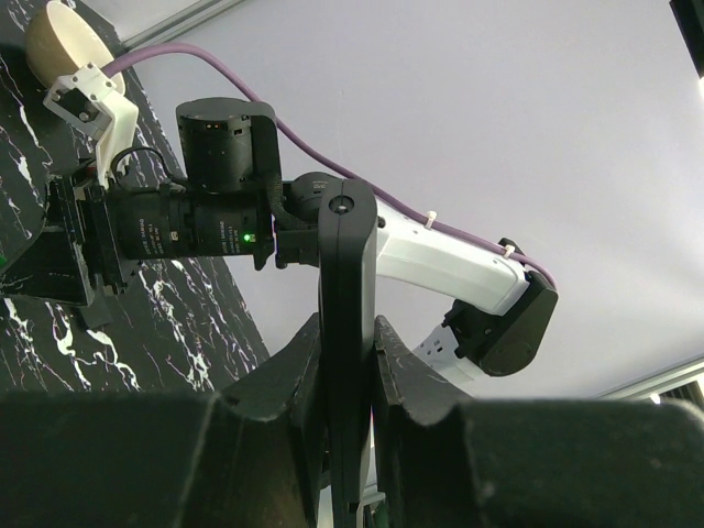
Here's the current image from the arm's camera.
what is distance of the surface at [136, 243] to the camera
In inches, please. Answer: 12.7in.
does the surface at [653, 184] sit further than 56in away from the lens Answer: No.
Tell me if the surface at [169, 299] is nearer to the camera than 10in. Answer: No.
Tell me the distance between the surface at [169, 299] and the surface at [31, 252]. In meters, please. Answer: 0.260m.
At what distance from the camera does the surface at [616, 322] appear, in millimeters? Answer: 840mm.
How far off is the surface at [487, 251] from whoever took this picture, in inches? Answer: 16.6in.
